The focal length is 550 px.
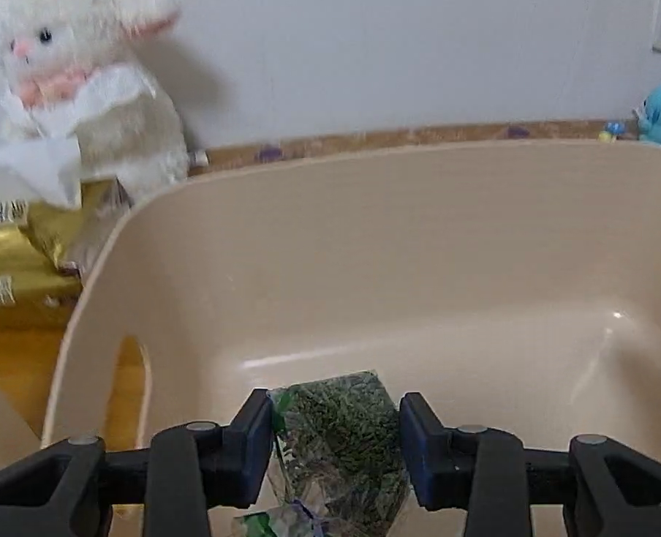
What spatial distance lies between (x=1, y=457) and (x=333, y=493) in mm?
142

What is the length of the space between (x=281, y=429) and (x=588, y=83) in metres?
0.54

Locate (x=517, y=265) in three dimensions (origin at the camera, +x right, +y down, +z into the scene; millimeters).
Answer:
(104, -2, 293)

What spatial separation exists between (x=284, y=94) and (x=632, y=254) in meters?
0.34

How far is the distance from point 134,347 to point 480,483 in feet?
0.59

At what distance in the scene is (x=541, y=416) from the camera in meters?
0.26

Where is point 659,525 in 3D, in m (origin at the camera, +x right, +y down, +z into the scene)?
(0.045, 0.035, 0.059)

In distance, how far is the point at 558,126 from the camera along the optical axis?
53.2 cm

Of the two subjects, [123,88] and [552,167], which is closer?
[552,167]

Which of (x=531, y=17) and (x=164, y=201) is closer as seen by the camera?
(x=164, y=201)

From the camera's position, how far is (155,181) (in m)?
0.41

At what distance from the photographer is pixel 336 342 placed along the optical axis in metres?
0.31

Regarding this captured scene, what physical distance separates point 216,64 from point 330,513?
0.44 meters

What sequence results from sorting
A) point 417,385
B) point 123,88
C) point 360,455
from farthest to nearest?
1. point 123,88
2. point 417,385
3. point 360,455

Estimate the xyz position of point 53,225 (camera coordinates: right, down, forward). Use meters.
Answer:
(-0.180, -0.028, 0.323)

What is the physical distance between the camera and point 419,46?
48.3cm

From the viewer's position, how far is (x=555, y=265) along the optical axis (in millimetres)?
295

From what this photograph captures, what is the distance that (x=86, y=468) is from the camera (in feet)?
0.27

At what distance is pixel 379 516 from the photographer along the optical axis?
0.13 m

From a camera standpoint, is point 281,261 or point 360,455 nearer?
point 360,455

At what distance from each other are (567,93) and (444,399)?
0.40 metres

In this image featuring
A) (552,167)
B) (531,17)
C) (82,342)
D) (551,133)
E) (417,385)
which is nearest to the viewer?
(82,342)

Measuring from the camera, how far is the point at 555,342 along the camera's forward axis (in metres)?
0.30
